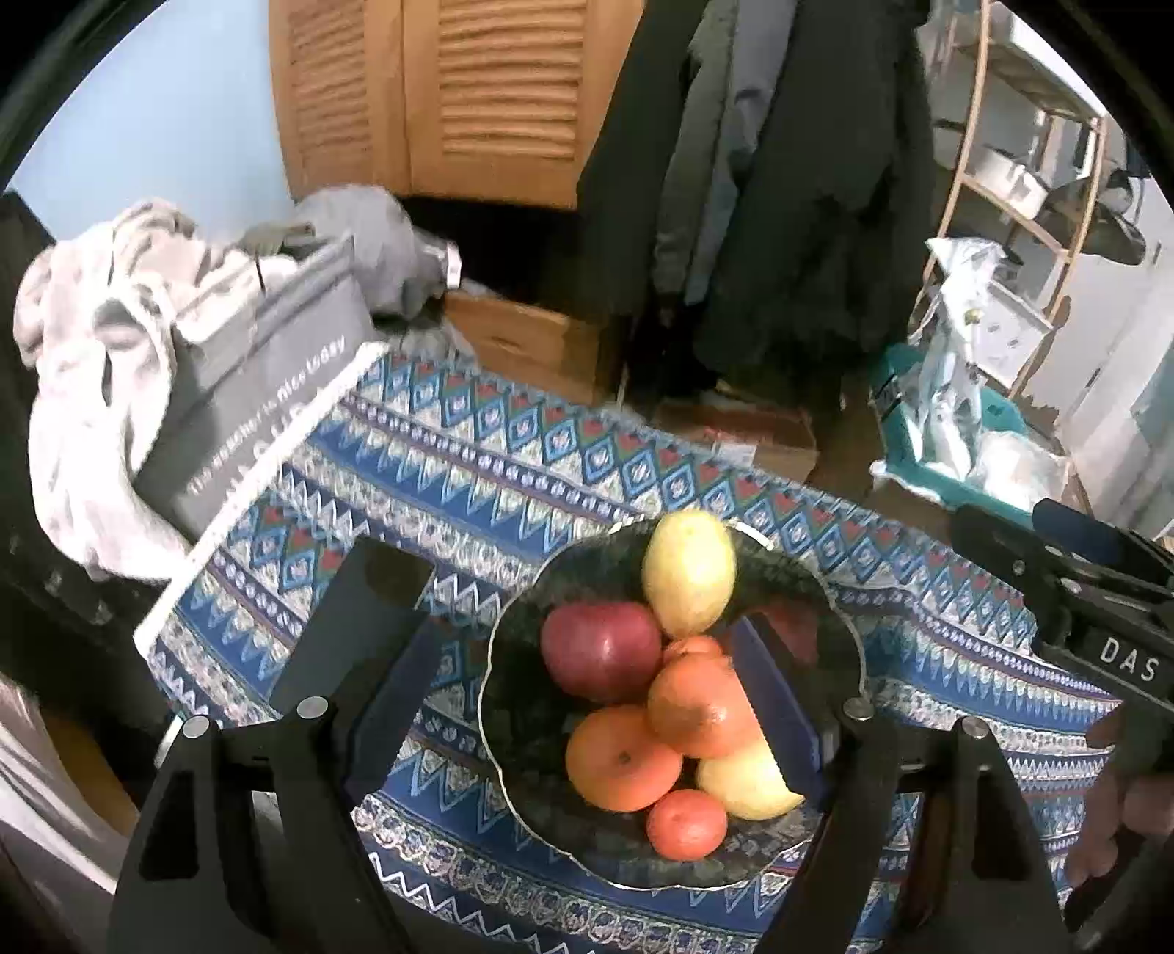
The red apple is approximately 71 millimetres in width.
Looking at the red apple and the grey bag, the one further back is the grey bag.
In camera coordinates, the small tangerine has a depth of 186 millimetres.
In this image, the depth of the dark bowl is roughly 252 millimetres.
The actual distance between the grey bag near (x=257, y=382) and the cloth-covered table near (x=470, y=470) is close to 233 millimetres.
